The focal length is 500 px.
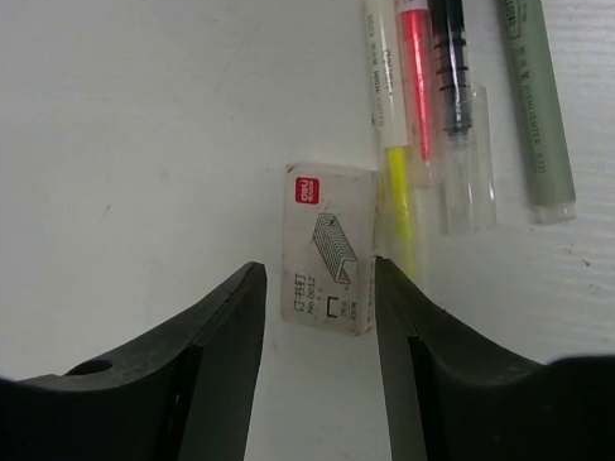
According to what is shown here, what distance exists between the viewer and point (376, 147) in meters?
0.165

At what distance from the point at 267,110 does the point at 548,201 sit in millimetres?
99

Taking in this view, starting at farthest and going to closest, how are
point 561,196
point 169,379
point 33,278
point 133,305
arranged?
point 33,278, point 133,305, point 561,196, point 169,379

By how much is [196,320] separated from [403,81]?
3.94 inches

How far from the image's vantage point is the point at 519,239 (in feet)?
0.500

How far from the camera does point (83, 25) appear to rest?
204mm

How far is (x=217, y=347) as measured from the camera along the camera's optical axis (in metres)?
0.092

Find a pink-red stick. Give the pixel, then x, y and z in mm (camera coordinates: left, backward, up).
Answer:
[411,27], at (-32, -148, 62)

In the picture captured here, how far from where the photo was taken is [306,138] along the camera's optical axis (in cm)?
17.5

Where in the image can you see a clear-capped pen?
(448, 66)

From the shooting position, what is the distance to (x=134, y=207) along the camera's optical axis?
21.0 cm

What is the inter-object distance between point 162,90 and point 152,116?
0.038 feet

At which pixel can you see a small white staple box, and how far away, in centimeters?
(328, 267), 16.4 centimeters

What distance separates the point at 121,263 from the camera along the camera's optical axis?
0.218 m

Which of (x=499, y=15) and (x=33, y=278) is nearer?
(x=499, y=15)

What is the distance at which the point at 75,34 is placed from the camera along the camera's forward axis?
0.206m

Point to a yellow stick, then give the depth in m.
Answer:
[382,66], 0.155 m

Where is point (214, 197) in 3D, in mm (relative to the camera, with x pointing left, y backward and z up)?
(36, -194, 13)

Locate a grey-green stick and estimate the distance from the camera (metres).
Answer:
(524, 52), 0.135 metres

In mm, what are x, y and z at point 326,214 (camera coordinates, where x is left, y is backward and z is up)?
(-6, -162, 5)

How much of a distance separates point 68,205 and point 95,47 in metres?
0.069

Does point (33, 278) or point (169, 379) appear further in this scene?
point (33, 278)
